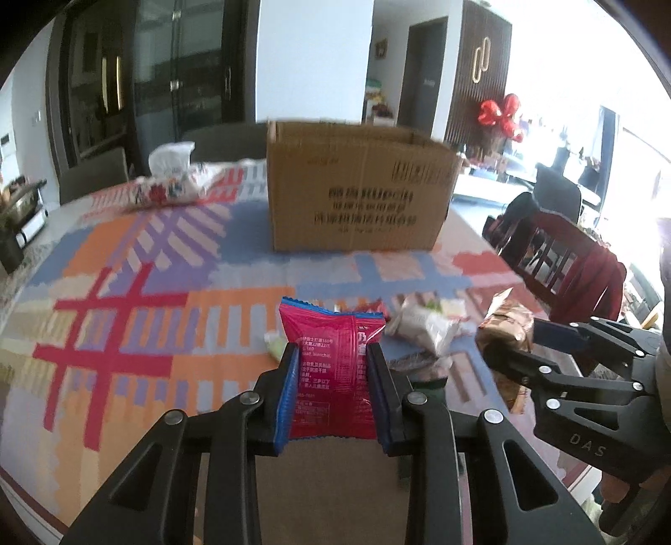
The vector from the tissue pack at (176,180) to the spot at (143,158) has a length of 135.8 centimeters.
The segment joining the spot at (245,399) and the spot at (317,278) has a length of 23.3 centimeters.
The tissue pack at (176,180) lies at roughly 40.2 centimeters from the camera.
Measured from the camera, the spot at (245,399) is 7.5 centimeters away.
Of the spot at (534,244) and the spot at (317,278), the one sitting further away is the spot at (534,244).
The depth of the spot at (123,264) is 29.7 centimeters.
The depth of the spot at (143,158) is 118.3 centimeters.
